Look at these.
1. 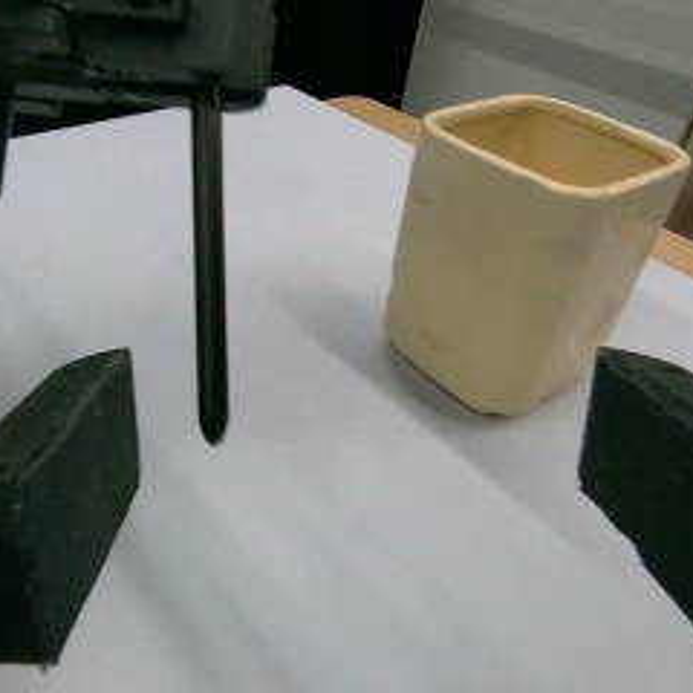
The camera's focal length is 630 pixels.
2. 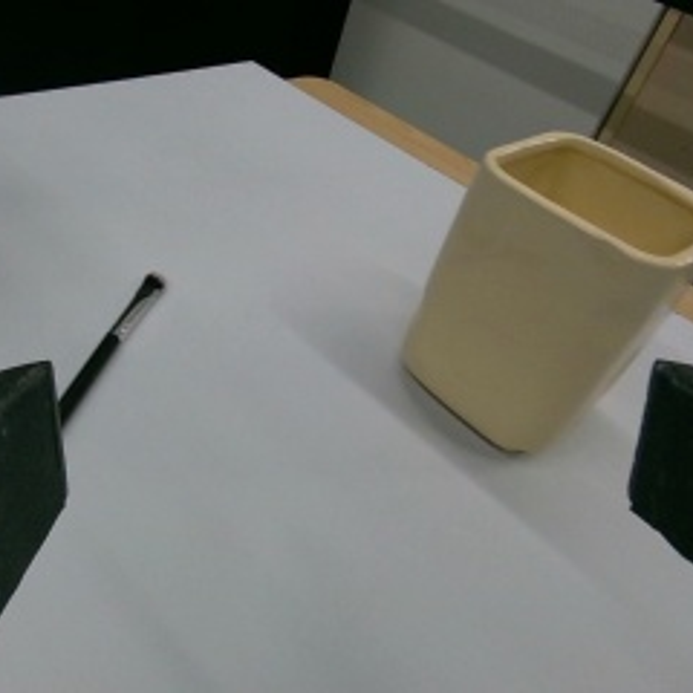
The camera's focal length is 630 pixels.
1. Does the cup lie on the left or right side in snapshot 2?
right
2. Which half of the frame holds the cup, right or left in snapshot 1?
right
